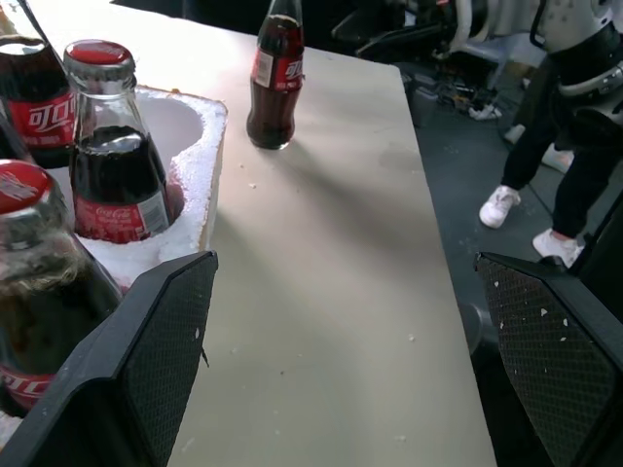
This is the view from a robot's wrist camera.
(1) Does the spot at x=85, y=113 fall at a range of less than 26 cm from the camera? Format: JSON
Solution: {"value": true}
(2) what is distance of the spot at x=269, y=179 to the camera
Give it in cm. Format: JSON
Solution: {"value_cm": 40.9}
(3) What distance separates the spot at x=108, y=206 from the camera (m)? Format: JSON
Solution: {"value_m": 0.196}
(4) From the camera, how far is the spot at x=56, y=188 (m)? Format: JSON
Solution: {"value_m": 0.116}
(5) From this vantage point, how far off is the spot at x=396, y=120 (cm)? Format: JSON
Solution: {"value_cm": 55.8}
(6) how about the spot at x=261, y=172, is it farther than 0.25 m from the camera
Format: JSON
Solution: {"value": true}
